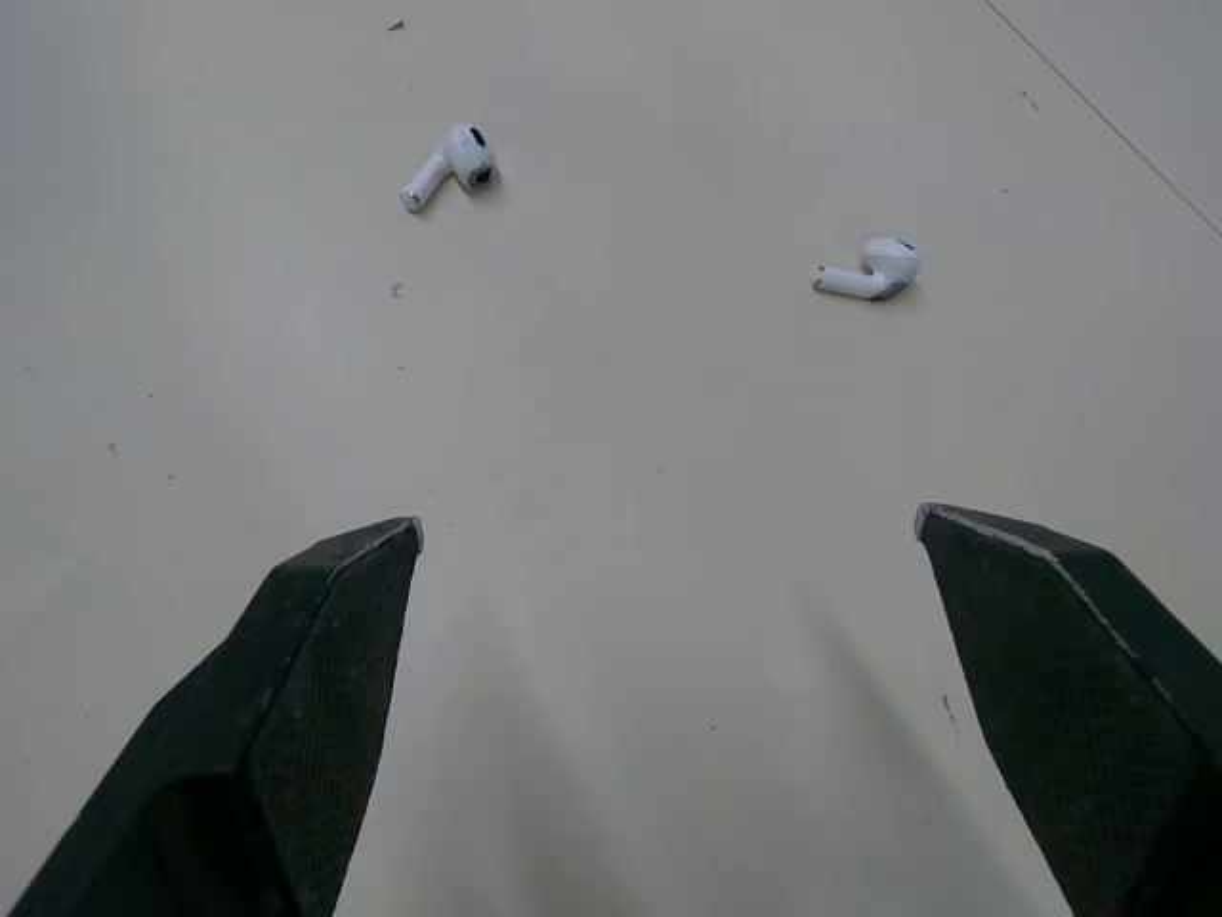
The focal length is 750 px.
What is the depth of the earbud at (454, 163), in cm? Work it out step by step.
Real size: about 2.7 cm
Opposite edges: (403, 189), (488, 146)
Size in pixels = sqrt((488 - 403)^2 + (189 - 146)^2) = 95 px
Depth = focal length * real size / size in pixels = 750 * 2.7 / 95 = 21.3 cm
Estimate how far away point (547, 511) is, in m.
0.168
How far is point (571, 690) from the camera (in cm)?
14.6
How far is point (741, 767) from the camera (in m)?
0.145
